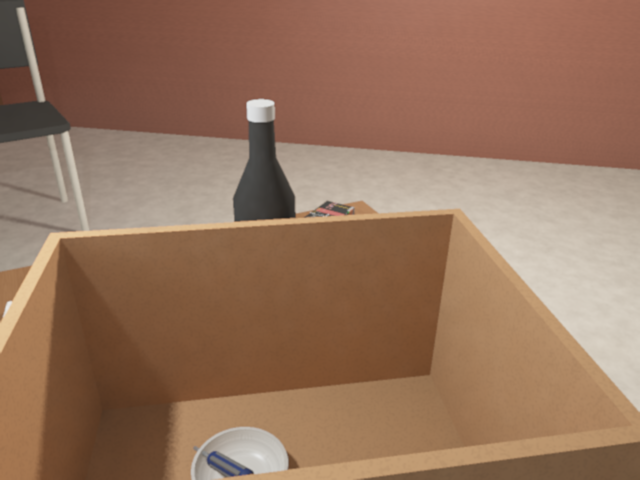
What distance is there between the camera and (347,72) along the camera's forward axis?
299.3 cm

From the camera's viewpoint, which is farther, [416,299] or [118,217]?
[118,217]

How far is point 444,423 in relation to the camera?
596 millimetres

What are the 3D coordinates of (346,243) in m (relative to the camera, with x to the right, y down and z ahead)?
(0.027, 0.004, 0.553)

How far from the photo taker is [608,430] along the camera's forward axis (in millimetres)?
314

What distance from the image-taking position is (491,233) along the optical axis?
2296mm

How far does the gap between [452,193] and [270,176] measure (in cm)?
214.0

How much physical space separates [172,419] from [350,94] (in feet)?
8.756

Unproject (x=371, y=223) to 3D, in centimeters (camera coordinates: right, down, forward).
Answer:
(5.1, -1.6, 54.6)

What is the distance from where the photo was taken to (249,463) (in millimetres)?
543

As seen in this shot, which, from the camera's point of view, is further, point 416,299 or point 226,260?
point 416,299

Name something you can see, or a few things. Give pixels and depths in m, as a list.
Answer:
- screwdriver [225, 464]: 0.483 m

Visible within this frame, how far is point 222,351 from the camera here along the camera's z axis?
1.948 feet

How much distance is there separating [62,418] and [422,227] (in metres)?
0.377

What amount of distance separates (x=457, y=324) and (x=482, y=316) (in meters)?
0.063

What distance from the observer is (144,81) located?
10.608 ft

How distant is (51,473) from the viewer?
0.441 metres

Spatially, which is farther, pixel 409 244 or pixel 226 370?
pixel 226 370
